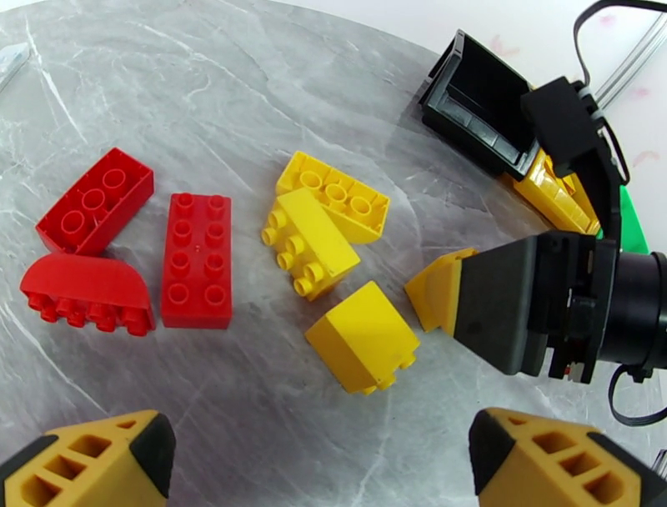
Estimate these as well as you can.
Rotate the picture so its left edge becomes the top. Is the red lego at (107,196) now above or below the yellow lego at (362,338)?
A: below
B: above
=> B
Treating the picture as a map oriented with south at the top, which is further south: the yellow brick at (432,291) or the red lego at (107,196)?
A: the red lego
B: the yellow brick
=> A
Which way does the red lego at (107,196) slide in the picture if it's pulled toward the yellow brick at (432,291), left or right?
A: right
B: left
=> A
